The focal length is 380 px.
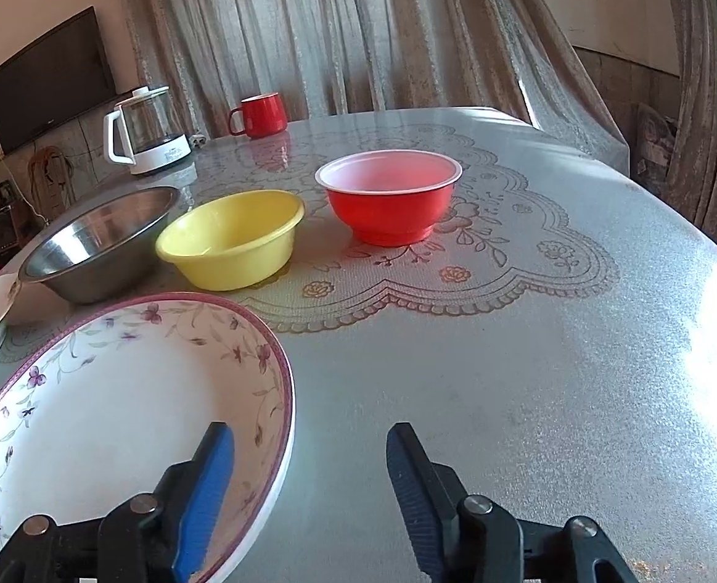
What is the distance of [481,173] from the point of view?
16.61 inches

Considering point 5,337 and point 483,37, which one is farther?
point 483,37

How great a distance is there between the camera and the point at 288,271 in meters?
0.278

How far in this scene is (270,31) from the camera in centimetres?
149.1

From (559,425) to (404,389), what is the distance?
0.262ft

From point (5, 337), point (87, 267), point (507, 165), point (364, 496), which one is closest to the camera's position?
point (364, 496)

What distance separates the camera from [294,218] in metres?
0.253

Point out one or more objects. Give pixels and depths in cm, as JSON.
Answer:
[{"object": "table", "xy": [534, 393], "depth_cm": 16.9}]

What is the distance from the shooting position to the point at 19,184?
168.9 centimetres

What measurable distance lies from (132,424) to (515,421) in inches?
7.58

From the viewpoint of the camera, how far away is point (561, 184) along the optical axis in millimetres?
394

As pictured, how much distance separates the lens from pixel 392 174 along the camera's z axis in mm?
334

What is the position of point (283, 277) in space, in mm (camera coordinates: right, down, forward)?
(-54, -10, 272)

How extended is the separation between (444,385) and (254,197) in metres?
0.226

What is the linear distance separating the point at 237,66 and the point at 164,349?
6.082 feet

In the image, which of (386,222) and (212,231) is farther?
(212,231)

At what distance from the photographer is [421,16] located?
142.0 centimetres

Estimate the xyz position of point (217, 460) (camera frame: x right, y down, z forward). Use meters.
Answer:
(-0.036, 0.044, 0.087)
